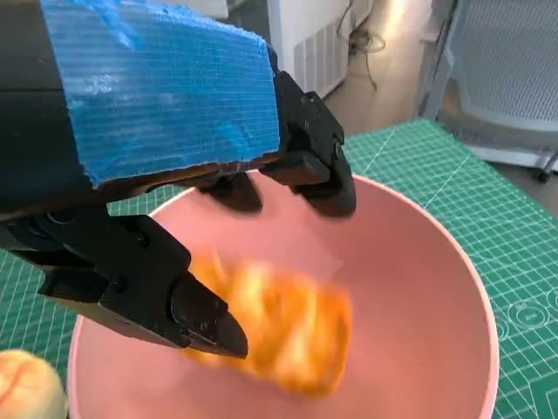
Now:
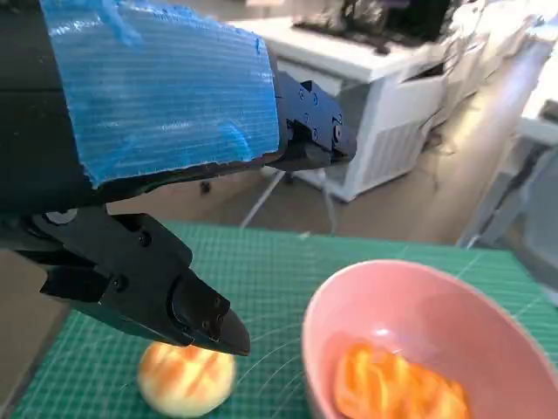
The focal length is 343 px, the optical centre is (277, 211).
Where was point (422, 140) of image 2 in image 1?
[345, 42]
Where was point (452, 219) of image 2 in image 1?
[398, 113]
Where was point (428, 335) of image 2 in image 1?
[328, 248]
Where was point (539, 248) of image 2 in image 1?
[480, 111]
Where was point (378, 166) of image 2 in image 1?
[307, 83]
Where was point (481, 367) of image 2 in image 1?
[390, 265]
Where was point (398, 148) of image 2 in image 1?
[321, 57]
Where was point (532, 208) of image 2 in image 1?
[462, 70]
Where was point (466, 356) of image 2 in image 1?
[373, 258]
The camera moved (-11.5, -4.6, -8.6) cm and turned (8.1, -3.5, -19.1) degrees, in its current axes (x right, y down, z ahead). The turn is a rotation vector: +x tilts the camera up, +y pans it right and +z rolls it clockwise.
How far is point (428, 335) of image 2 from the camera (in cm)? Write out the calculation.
Match in image 1: (328, 248)
Lens distortion: small
Corrected for the turn = (328, 248) rotated by (-8.1, 3.5, 19.1) degrees = (327, 317)
Disparity in x = 327 - 428 = -101 px
Pixels from centre = 327 - 277 = 50 px
Depth = (focal length * move right - pixels from centre * move ahead) / disparity = (343 * (-11.5) - 50 * (-8.6)) / (-101) = (-3944.5 - (-430)) / (-101) = -3514.5 / (-101) = 34.8 cm
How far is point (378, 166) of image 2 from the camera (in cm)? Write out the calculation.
Match in image 1: (307, 83)
Lens distortion: small
Corrected for the turn = (307, 83) rotated by (-8.1, 3.5, 19.1) degrees = (358, 153)
Disparity in x = 358 - 378 = -20 px
Pixels from centre = 358 - 277 = 81 px
Depth = (focal length * move right - pixels from centre * move ahead) / disparity = (343 * (-11.5) - 81 * (-8.6)) / (-20) = (-3944.5 - (-696.6)) / (-20) = -3247.9 / (-20) = 162.4 cm
